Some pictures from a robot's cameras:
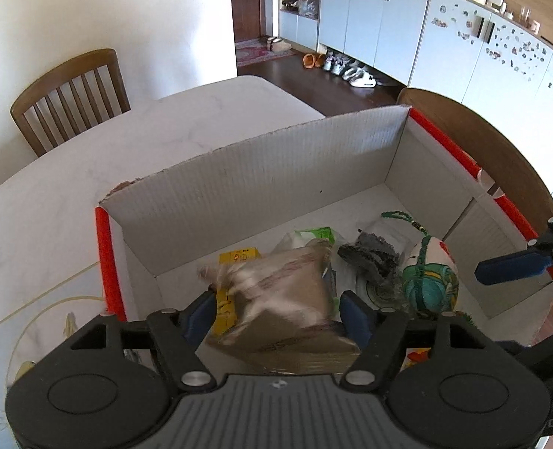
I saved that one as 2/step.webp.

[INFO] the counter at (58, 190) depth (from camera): 12.5 in
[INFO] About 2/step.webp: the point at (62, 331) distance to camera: 8.1 in
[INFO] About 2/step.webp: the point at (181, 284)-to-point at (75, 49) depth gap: 16.9 in
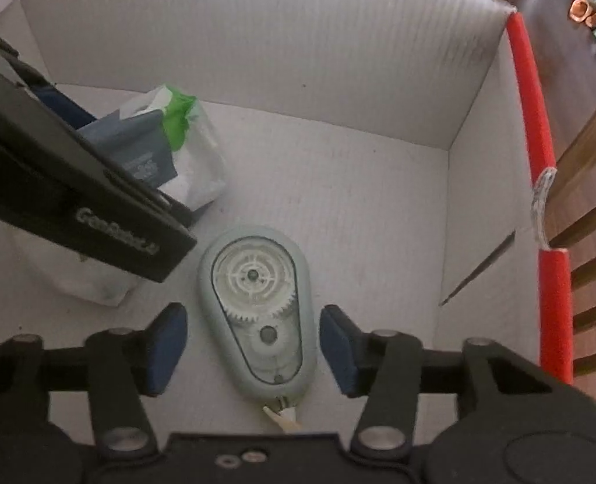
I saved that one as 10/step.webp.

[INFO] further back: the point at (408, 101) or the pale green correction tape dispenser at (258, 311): The point at (408, 101)
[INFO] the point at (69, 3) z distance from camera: 7.7 in
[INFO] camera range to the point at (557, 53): 60.4 in
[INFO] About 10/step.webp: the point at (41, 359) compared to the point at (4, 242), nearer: The point at (41, 359)
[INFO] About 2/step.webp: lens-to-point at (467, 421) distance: 1.4 in
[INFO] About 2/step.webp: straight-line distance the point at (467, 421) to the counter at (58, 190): 18.4 in
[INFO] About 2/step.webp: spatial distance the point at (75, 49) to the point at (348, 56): 79.2 in
